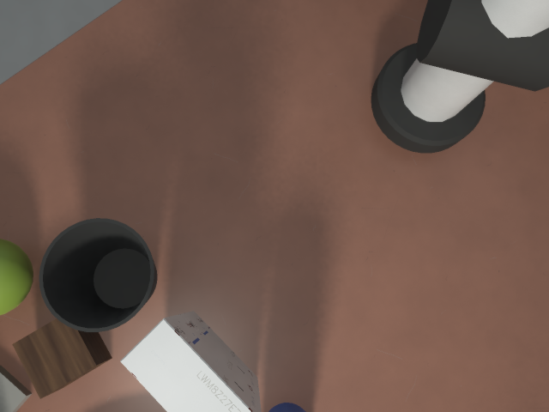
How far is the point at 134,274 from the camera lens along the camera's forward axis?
501 millimetres

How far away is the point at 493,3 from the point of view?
0.335 meters

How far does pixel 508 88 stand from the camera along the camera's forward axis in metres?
0.560

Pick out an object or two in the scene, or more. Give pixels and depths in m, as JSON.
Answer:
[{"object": "block", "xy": [59, 355], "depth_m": 0.438}, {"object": "box", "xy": [192, 368], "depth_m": 0.320}]

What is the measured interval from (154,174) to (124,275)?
0.105m

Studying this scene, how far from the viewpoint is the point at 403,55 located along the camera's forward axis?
52.3 cm

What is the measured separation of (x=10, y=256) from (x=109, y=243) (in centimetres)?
8.4

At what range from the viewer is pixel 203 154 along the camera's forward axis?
53.0cm

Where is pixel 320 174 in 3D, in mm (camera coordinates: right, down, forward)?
(48, -33, 533)

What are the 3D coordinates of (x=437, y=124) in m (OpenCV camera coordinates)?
(0.163, -0.082, 0.512)

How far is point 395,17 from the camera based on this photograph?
0.569m

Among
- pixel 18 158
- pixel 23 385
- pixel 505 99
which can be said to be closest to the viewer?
pixel 23 385

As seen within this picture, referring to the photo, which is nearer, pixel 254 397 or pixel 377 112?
pixel 254 397

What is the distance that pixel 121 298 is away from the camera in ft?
1.630

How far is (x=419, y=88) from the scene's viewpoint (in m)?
0.472

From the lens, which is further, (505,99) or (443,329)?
(505,99)

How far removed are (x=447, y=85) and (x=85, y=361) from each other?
39.0cm

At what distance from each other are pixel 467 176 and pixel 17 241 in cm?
46.5
